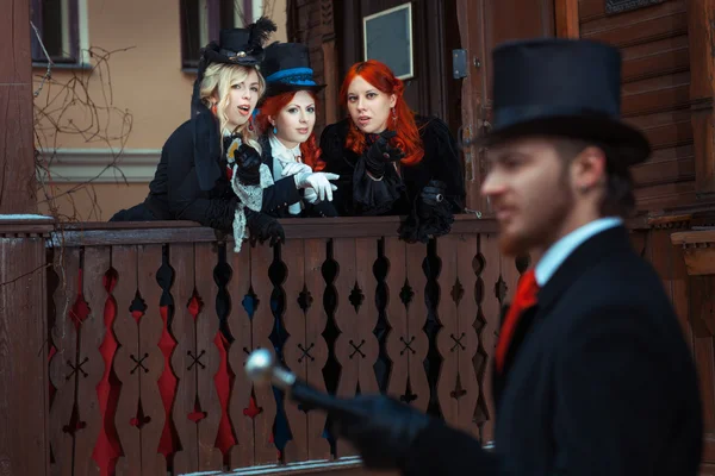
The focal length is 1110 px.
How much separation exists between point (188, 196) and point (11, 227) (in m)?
0.82

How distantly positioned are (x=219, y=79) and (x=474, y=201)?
187 centimetres

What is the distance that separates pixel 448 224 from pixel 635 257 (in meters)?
3.96

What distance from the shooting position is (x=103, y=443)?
5145 mm

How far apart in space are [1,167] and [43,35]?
5765mm

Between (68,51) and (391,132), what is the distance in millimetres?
5539

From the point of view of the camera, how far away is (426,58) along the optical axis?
8.68 meters

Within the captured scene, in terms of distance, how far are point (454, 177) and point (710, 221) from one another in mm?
1529

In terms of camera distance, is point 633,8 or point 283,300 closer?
point 283,300

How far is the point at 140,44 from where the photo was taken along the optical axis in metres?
10.5

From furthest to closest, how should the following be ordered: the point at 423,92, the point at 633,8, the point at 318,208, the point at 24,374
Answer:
the point at 423,92 > the point at 633,8 > the point at 318,208 > the point at 24,374

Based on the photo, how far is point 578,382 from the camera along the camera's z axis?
1.67m

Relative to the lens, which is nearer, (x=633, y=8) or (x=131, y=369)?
(x=131, y=369)

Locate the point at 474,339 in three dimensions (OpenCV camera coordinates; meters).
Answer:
(0.63, 0.55, 5.98)

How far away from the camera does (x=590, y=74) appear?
194 centimetres

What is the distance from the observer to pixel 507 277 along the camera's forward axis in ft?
20.3

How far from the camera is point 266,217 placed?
5273 millimetres

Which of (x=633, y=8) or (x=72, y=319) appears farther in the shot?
(x=633, y=8)

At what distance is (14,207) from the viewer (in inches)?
197

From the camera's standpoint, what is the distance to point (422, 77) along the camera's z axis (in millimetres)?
8688

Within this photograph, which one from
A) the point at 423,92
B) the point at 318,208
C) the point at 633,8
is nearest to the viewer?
the point at 318,208

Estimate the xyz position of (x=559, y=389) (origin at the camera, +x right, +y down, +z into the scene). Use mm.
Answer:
(308, 232, 1696)

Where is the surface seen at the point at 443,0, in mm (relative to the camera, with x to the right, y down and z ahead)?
(666, -1833, 8578)
